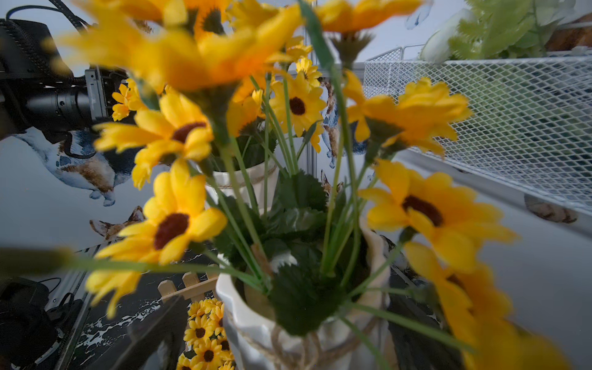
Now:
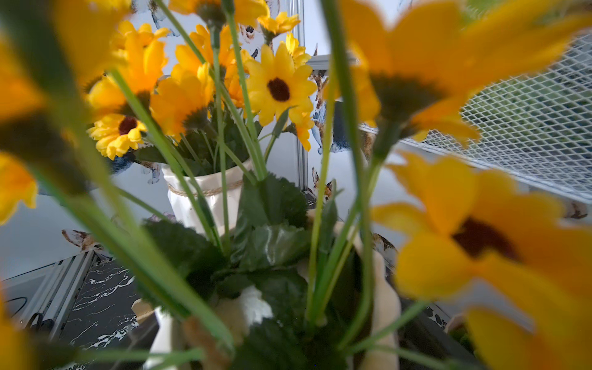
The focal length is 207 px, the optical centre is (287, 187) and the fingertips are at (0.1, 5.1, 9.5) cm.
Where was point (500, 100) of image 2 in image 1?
[488, 113]
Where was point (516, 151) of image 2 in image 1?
[501, 158]
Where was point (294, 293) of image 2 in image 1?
[313, 257]
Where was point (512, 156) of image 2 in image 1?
[498, 163]
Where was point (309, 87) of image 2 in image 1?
[320, 104]
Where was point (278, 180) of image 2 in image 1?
[306, 176]
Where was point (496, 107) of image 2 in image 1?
[485, 120]
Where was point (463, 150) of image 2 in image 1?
[457, 157]
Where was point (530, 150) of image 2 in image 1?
[513, 157]
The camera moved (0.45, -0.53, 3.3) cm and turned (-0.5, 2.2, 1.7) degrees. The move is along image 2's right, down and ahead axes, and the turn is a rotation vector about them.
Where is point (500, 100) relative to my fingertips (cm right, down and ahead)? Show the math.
Same point in image 1: (488, 113)
Lens distortion: small
Corrected for the turn = (488, 113) rotated by (0.5, -2.2, -1.7) degrees = (472, 108)
Shift in x = 472 − 500 = -28 px
Pixels from centre = 472 − 287 = 185 px
Depth = (focal length × move right − pixels from centre × move ahead) / shift = (207 × 0.45 − 185 × 3.3) / (-28) = (93.15 − 610.5) / (-28) = -517.35 / (-28) = 18.5 cm
Right of the camera ≈ 19.1 cm
Down from the camera ≈ -7.3 cm
From the fingertips = (right, down, depth) − fingertips = (19.1, -7.3, 18.5) − (0.1, 5.1, 9.5) = (19.0, -12.4, 9.0) cm
Between the fingers? no
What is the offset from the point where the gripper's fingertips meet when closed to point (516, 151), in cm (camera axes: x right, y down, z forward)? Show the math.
Same point in image 1: (501, 158)
Lens distortion: small
Corrected for the turn = (501, 158) rotated by (0.5, -2.2, -1.7) degrees = (485, 151)
Shift in x = 485 − 516 = -31 px
Pixels from centre = 485 − 287 = 198 px
Depth = (focal length × move right − pixels from centre × move ahead) / shift = (207 × 0.45 − 198 × 3.3) / (-31) = (93.15 − 653.4) / (-31) = -560.25 / (-31) = 18.1 cm
Right of the camera ≈ 20.1 cm
Down from the camera ≈ -3.0 cm
From the fingertips = (right, down, depth) − fingertips = (20.1, -3.0, 18.1) − (0.1, 5.1, 9.5) = (20.0, -8.1, 8.6) cm
Between the fingers? no
